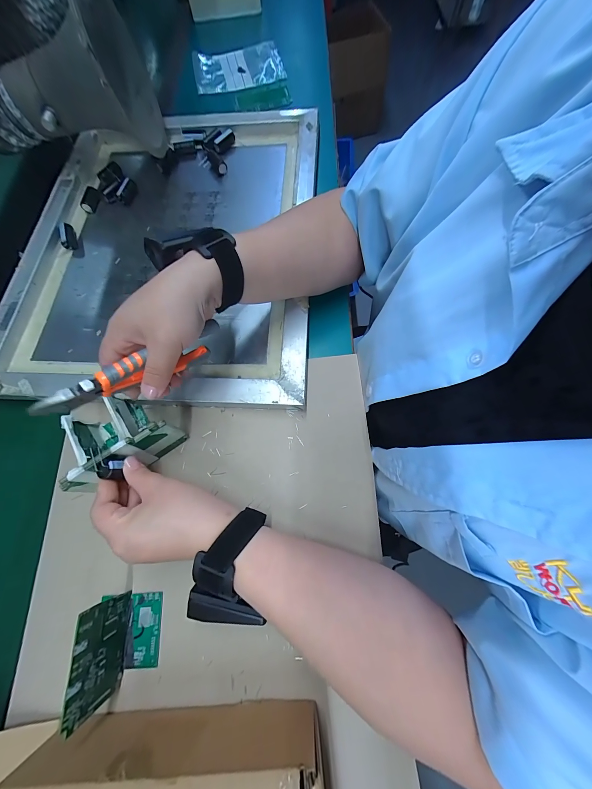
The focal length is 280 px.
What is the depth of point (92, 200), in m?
0.444
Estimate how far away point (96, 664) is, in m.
0.230
